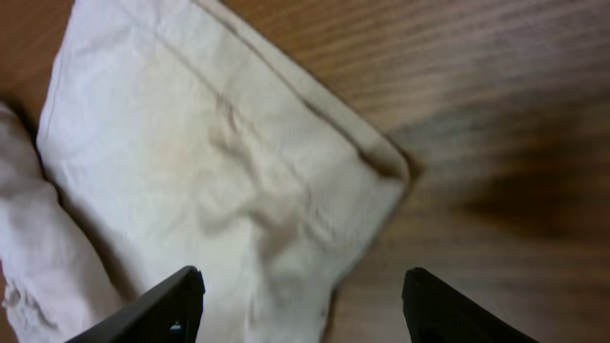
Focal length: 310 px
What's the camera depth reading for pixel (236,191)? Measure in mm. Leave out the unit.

175

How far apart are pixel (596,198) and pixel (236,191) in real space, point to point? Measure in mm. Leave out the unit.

152

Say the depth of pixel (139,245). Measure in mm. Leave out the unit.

234

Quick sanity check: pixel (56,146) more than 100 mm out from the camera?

yes

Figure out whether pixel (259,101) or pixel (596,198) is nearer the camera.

pixel (596,198)

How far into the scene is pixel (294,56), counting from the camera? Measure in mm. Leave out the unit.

145

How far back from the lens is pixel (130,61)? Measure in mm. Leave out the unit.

206

